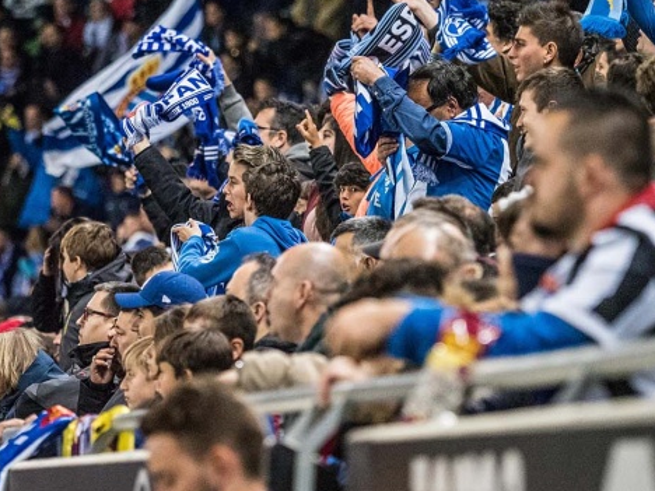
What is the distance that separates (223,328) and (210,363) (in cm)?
95

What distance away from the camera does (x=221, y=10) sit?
33843 millimetres

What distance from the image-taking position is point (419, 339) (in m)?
7.88

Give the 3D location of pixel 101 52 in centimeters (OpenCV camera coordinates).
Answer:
(-219, -187, 3510)

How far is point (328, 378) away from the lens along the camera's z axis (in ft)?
26.5

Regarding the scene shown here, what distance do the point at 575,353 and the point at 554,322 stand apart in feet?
3.35

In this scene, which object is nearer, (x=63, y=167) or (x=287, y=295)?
(x=287, y=295)

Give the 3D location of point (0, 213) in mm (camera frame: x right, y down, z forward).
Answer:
(-3048, -300, 33800)

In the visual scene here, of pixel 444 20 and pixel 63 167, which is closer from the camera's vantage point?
pixel 444 20

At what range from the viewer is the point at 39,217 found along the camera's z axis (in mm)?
32797

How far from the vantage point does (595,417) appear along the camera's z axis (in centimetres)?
638

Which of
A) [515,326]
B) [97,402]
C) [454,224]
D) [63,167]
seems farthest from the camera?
[63,167]

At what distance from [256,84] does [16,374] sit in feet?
45.6

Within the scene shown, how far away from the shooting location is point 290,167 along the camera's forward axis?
16516 mm

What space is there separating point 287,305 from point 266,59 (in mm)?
19682

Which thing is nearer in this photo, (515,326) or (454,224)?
(515,326)

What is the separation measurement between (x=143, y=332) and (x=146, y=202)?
21.2 feet

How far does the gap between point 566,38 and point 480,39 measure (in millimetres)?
2256

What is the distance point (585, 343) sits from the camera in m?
7.55

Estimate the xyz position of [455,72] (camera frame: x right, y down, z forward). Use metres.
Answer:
(0.58, -0.79, 16.40)

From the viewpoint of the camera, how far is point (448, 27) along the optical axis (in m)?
18.0

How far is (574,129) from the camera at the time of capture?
7.93 m

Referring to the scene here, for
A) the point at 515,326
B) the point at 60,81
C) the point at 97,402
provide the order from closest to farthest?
the point at 515,326
the point at 97,402
the point at 60,81
